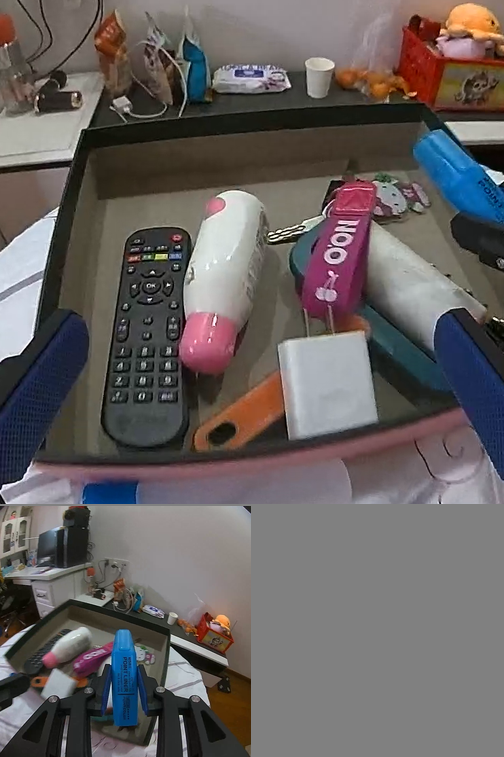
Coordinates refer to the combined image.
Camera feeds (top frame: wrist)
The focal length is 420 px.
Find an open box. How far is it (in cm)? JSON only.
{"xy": [200, 145], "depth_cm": 31.5}
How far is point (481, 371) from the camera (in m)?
0.077
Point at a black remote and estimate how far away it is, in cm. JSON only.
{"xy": [147, 328], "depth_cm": 21.8}
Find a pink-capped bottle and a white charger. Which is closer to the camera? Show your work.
Pink-capped bottle: pixel (224, 281), depth ≈ 21.2 cm
White charger: pixel (327, 387), depth ≈ 16.9 cm
Comparison: 16.9 < 21.2
Closer: white charger
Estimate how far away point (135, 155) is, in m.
0.308
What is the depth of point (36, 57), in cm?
100.3
